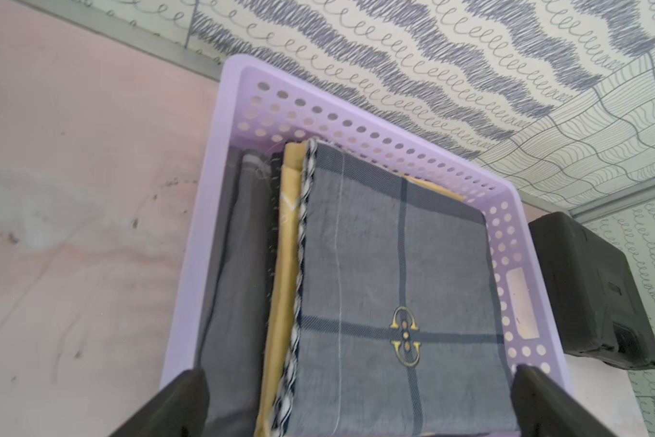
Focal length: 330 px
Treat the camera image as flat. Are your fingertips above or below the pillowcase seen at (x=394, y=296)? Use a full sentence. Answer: In the camera image, the fingertips are below the pillowcase seen at (x=394, y=296).
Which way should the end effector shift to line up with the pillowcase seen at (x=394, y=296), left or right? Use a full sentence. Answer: To bring the tool in line with the pillowcase seen at (x=394, y=296), nudge it right.
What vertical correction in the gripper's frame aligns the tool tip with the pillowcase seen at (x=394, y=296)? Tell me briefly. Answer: It's 8.1 cm down in the gripper's frame.
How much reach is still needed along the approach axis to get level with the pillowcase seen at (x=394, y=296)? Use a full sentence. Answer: In the gripper's forward direction, the gap from the tips to the pillowcase seen at (x=394, y=296) measures 12.6 cm.
